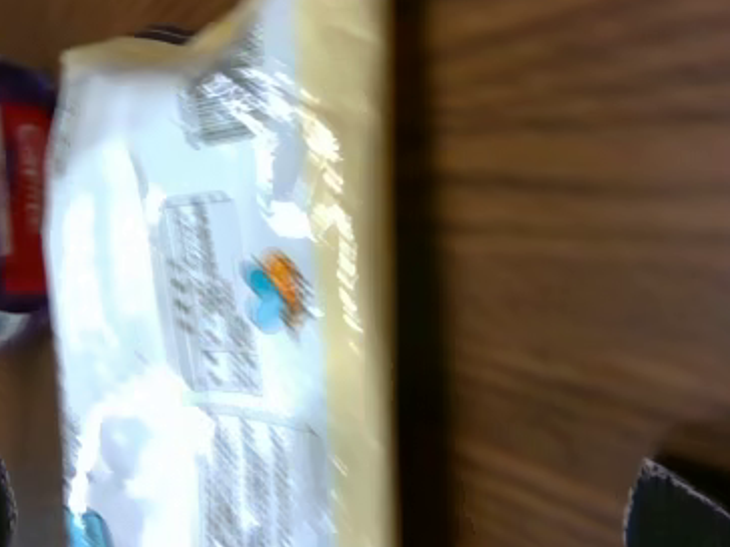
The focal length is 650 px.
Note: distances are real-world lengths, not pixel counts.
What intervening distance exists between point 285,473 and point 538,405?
0.166 feet

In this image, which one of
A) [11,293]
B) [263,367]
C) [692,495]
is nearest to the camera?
[692,495]

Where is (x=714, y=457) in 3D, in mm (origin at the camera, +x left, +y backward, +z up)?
(-47, -92, -25)

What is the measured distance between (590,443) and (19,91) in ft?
0.96

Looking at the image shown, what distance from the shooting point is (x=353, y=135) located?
113 millimetres

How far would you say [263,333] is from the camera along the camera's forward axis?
0.13 m

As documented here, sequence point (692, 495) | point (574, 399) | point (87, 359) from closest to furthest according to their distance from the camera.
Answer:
1. point (692, 495)
2. point (574, 399)
3. point (87, 359)

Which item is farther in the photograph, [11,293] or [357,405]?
[11,293]

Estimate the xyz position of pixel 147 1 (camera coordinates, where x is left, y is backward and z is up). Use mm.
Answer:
(74, -212, 92)

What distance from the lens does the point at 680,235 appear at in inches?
3.63

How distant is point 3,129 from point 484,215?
0.25 meters

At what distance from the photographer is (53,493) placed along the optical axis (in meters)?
0.34

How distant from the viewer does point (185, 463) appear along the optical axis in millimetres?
148

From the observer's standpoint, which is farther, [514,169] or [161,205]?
[161,205]

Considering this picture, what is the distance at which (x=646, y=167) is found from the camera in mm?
95

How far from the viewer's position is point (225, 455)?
0.14 metres

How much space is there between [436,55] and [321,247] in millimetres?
42

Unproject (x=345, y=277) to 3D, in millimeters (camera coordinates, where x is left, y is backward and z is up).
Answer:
(4, -116, -1)

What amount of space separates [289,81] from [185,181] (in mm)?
35

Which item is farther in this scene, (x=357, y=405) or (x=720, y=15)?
(x=357, y=405)

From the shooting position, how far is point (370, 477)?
11.8cm

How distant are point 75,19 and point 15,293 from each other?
122mm

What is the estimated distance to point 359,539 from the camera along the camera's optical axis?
0.393 feet
